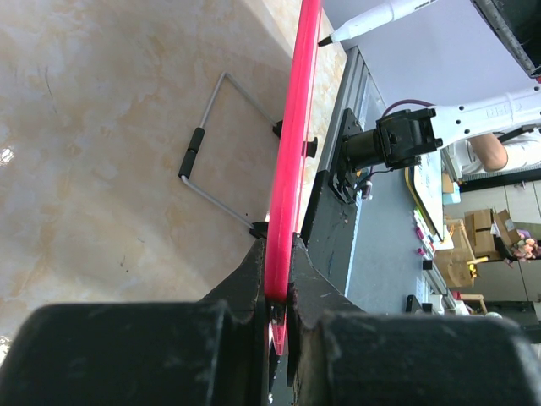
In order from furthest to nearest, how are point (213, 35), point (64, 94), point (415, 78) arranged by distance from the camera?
point (415, 78), point (213, 35), point (64, 94)

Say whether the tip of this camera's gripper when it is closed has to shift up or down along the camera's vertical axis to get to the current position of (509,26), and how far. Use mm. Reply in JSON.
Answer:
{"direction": "up", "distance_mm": 105}

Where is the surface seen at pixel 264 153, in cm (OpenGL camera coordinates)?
(-1.3, 6.2, -41.2)

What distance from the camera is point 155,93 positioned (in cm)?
29.6

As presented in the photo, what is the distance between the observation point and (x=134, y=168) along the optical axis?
269 mm

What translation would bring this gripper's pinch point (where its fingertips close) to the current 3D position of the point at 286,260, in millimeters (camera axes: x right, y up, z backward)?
(2, 5, 65)

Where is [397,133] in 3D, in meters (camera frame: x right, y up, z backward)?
(0.189, 0.108, -0.505)

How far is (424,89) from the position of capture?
0.814 metres

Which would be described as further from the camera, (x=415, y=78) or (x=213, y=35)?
(x=415, y=78)

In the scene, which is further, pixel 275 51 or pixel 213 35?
pixel 275 51

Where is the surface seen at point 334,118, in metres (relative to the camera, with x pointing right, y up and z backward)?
(0.109, 0.155, -0.603)

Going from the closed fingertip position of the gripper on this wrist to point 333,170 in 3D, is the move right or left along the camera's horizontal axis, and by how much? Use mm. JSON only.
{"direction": "right", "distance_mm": 96}

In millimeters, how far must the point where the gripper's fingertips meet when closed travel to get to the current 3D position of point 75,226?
159

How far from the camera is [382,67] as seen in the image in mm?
790

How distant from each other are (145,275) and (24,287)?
0.266 feet

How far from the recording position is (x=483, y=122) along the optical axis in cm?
49.8

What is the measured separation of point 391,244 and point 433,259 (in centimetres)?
29.8

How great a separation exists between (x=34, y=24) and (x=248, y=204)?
9.29 inches

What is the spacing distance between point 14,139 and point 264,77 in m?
0.305

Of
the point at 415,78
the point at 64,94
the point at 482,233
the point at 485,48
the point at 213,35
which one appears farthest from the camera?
the point at 482,233

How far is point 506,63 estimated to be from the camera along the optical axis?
2.321ft

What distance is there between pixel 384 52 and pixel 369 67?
51 millimetres

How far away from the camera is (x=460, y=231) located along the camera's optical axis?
296.9 cm

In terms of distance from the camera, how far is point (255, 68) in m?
0.425

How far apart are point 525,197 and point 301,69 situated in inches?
168.60

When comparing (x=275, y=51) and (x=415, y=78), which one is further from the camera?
(x=415, y=78)

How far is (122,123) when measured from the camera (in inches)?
10.46
